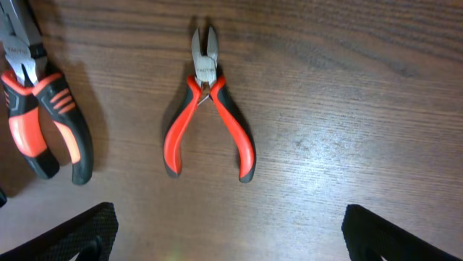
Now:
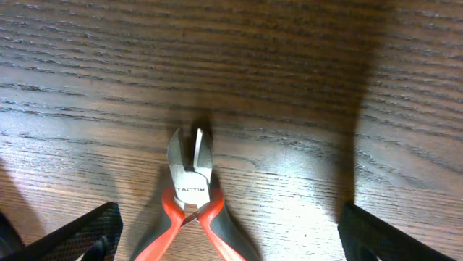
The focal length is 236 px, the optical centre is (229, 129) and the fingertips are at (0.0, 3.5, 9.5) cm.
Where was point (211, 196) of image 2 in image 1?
[218, 75]
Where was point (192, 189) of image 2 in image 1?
[206, 70]
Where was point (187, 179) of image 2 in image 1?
[202, 62]
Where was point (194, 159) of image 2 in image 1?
[207, 48]
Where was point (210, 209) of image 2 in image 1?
[217, 83]
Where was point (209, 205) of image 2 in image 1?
[216, 81]
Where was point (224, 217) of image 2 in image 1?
[226, 95]
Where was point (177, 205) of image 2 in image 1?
[196, 83]
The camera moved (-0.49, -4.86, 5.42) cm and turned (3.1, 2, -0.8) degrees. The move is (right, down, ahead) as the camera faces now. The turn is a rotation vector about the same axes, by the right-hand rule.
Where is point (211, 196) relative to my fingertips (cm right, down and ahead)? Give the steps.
Match in image 1: (218, 75)
Lens distortion: small
Without the rotation = (218, 75) rotated by (-3.1, -2, 0.8) degrees = (211, 88)
Shift in y = 88 - 196 = -108 px
Pixels from centre = 88 - 129 = -41 px
Depth = (focal length * move down - pixels from centre * move ahead) / shift = (236 * (-4.86) - (-41) * 5.42) / (-108) = (-1146.96 - (-222.22)) / (-108) = -924.74 / (-108) = 8.6 cm
Right of the camera = (x - centre x) * depth / focal length = (211 - 229) * 8.6 / 236 = -0.7 cm
Down from the camera = (y - centre y) * depth / focal length = (196 - 129) * 8.6 / 236 = 2.4 cm
From the fingertips = (right, down, depth) - fingertips = (-0.7, 2.4, 8.6) - (0.0, 3.5, 9.5) = (-0.7, -1.1, -0.9) cm
Is that point where the fingertips would close? maybe
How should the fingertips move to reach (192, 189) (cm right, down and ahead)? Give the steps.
Match in image 1: (206, 70)
Lens distortion: small
Without the rotation = (206, 70) rotated by (-3.1, -2, 0.8) degrees = (199, 83)
Shift in y = 83 - 189 = -106 px
Pixels from centre = 83 - 129 = -46 px
Depth = (focal length * move down - pixels from centre * move ahead) / shift = (236 * (-4.86) - (-46) * 5.42) / (-106) = (-1146.96 - (-249.32)) / (-106) = -897.64 / (-106) = 8.5 cm
Right of the camera = (x - centre x) * depth / focal length = (192 - 229) * 8.5 / 236 = -1.3 cm
Down from the camera = (y - centre y) * depth / focal length = (189 - 129) * 8.5 / 236 = 2.2 cm
From the fingertips = (right, down, depth) - fingertips = (-1.3, 2.2, 8.5) - (0.0, 3.5, 9.5) = (-1.3, -1.3, -1.0) cm
Is that point where the fingertips would close? maybe
